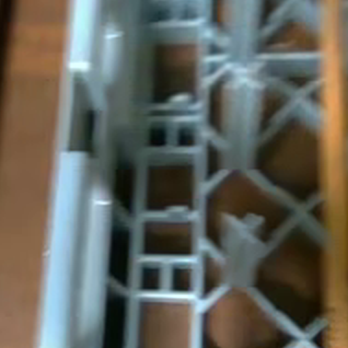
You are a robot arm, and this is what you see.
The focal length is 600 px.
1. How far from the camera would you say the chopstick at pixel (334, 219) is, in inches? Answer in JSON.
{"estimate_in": 9.7}
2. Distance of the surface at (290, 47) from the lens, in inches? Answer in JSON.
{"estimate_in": 12.0}
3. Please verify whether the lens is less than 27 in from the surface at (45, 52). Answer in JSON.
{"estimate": true}
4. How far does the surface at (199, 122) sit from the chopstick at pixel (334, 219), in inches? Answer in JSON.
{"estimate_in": 3.0}
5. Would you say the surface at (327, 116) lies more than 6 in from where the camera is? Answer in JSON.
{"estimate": true}
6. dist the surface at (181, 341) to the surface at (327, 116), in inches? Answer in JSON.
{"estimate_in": 4.6}
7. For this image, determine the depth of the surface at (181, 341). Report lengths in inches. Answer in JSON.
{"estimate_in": 10.3}
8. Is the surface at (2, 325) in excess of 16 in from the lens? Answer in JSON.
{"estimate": false}
